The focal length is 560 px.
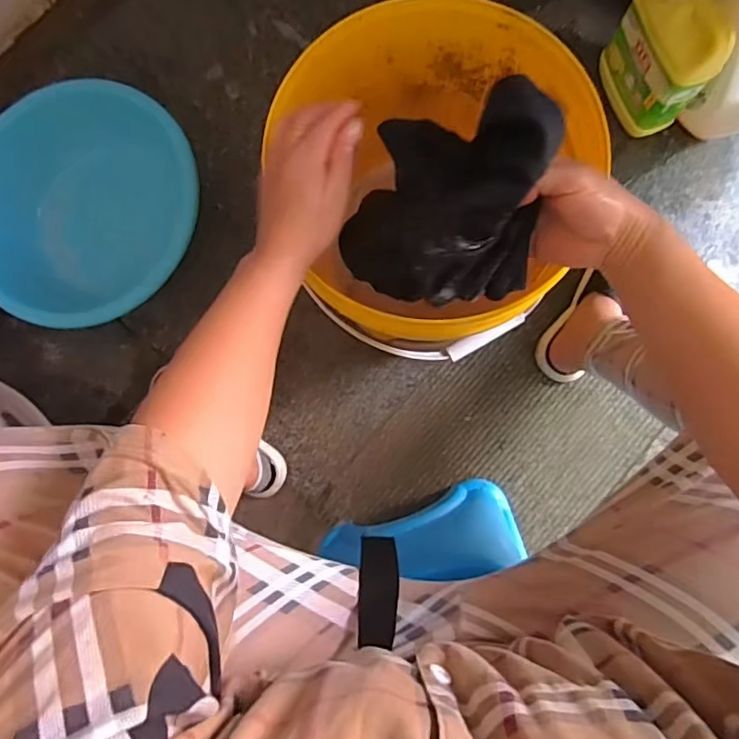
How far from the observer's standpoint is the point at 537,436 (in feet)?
2.678

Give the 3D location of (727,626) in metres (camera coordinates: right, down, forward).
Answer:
(0.242, 0.172, 0.389)

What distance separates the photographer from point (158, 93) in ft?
2.868

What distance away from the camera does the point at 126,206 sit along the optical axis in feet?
2.432

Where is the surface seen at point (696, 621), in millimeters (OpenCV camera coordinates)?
(225, 172, 395)

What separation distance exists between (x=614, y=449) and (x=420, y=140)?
597 millimetres

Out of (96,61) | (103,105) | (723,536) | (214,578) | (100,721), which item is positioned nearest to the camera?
(100,721)

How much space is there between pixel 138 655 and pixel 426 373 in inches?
24.49

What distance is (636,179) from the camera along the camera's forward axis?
82.6 centimetres

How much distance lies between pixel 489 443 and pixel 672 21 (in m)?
0.587

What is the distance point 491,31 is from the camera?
51.0 cm

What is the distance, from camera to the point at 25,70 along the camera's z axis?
0.888 m

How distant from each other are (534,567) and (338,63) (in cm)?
48.3

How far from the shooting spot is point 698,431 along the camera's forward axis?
36.4 cm

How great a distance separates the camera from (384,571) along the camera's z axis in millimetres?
467

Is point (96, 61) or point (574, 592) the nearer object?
point (574, 592)

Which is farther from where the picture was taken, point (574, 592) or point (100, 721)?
point (574, 592)

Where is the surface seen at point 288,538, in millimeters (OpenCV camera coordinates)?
(-114, 235, 808)

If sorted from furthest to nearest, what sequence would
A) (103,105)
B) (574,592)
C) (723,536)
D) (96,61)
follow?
(96,61) → (103,105) → (574,592) → (723,536)

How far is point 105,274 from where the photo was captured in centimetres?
75.7

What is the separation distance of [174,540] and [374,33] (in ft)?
1.541

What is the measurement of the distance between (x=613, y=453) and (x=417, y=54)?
0.595m

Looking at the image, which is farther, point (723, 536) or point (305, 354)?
point (305, 354)
